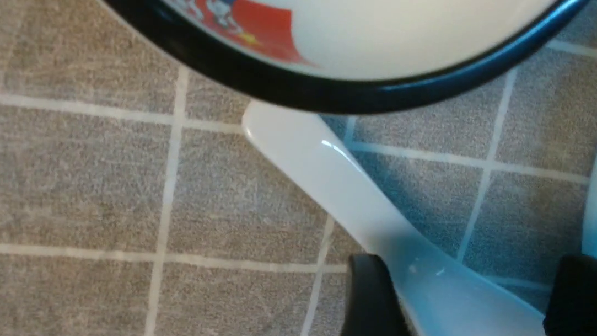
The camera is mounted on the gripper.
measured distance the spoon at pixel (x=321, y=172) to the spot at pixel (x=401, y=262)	3.8 cm.
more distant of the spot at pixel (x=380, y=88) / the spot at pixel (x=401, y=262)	The spot at pixel (x=401, y=262).
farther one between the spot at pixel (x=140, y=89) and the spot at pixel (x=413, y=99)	The spot at pixel (x=140, y=89).
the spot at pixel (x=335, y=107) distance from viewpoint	8.2 cm.
